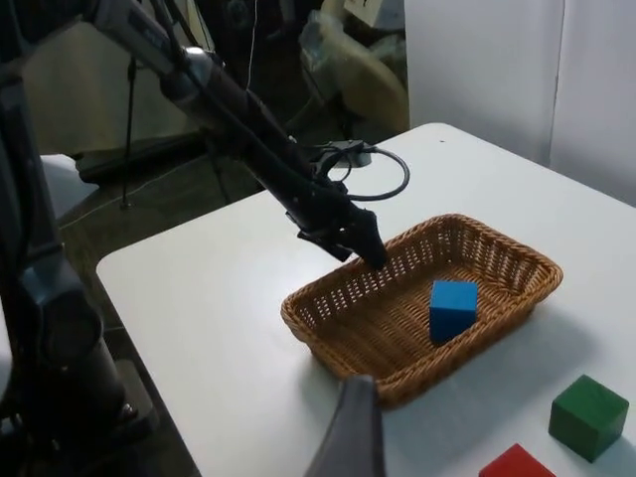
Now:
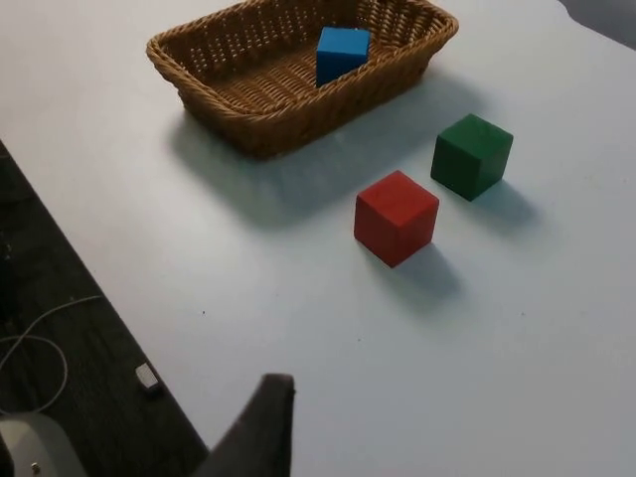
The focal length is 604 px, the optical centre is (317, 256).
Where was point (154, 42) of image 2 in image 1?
[287, 304]
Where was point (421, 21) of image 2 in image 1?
[526, 265]
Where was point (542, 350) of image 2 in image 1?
out of view
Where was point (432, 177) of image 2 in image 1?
[550, 433]
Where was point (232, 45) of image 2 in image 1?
[352, 292]
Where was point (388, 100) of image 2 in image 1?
[498, 341]
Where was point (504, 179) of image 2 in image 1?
[624, 436]
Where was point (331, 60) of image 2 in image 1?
[444, 315]
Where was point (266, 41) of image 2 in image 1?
[382, 284]
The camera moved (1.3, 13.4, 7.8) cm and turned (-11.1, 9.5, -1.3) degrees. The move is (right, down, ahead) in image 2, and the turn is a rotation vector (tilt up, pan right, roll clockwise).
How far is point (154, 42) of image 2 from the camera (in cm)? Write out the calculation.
Match in image 1: (287, 304)
Lens distortion: small
Without the rotation = (287, 304) rotated by (11.1, -9.5, 1.3) degrees = (184, 184)
Parallax in y = 184 - 42 = 142 px
Pixels from centre = 184 - 256 = -72 px
Depth = (focal length * move down - pixels from centre * move ahead) / parallax = (604 * 13.4 - (-72) * 7.8) / 142 = (8093.6 - (-561.6)) / 142 = 8655.2 / 142 = 61.0 cm
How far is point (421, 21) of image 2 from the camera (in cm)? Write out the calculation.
Match in image 1: (526, 265)
Lens distortion: small
Without the rotation = (526, 265) rotated by (11.1, -9.5, 1.3) degrees = (422, 152)
Parallax in y = 152 - 21 = 131 px
Pixels from centre = 152 - 256 = -104 px
Depth = (focal length * move down - pixels from centre * move ahead) / parallax = (604 * 13.4 - (-104) * 7.8) / 131 = (8093.6 - (-811.2)) / 131 = 8904.8 / 131 = 68.0 cm
